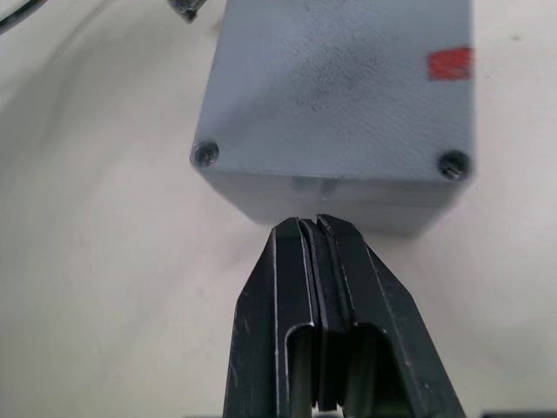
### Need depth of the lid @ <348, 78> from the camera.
about 83 millimetres

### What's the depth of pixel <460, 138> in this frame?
about 72 millimetres

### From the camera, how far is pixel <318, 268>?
about 73 millimetres

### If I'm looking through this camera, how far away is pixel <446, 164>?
about 71 millimetres

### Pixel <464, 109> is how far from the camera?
about 74 millimetres

